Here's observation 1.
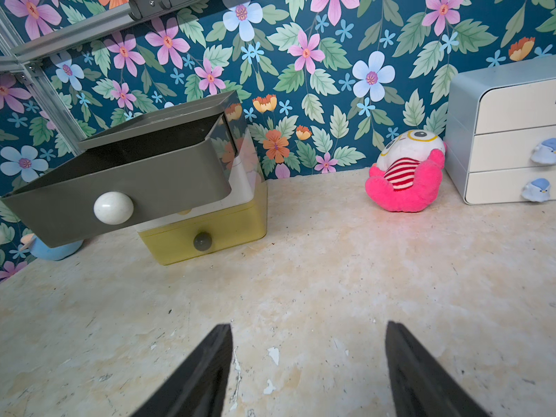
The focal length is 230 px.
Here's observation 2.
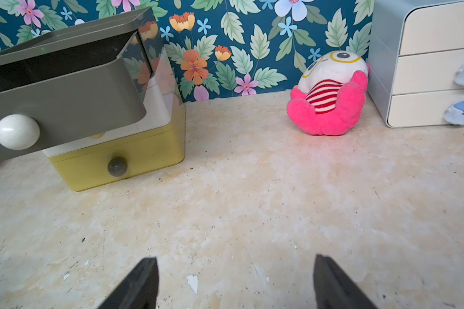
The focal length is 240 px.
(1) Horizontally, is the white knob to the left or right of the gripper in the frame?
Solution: Left.
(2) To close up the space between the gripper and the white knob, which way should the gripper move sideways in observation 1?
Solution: Left.
